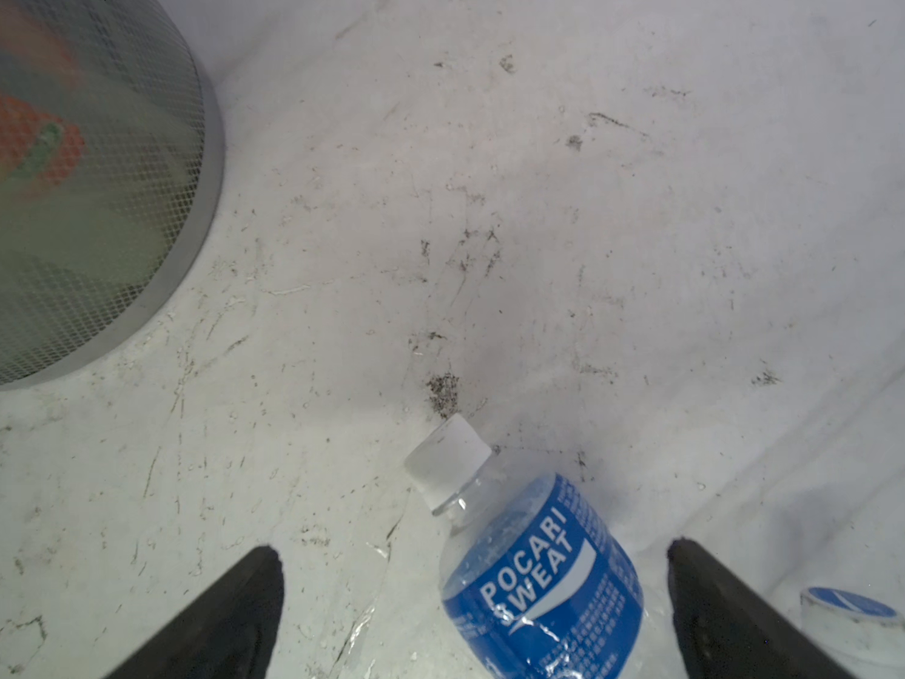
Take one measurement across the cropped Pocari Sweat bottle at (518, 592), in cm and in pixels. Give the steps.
Physical size ≈ 5.9 cm
Edges: (461, 634), (606, 528)
Size in pixels = √((606 − 461)² + (634 − 528)²) = 180 px
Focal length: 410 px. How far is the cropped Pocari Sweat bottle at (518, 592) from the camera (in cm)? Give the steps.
Depth = focal length × physical size / size in pixels = 410 × 5.9 / 180 = 13.4 cm
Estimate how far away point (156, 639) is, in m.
0.067
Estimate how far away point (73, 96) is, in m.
0.132
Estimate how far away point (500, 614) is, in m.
0.127
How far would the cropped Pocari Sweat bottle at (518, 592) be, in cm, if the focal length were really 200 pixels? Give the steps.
Depth = focal length × physical size / size in pixels = 200 × 5.9 / 180 = 6.6 cm
